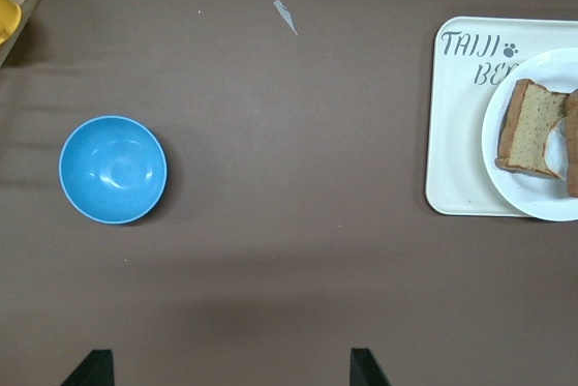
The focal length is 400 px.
Query: Is the blue bowl seen at (112, 169) narrow enough to go between the gripper's fingers at their full opening of 30 centimeters? Return a boolean.
Result: True
Query: The plate seen at (559, 68) won't move. To reach it, does the blue bowl seen at (112, 169) go up or down in the image?
Result: Up
Query: Taking the blue bowl seen at (112, 169) as the fixed target, in which direction, right or left, must the plate seen at (559, 68) travel within the frame?
Result: Left
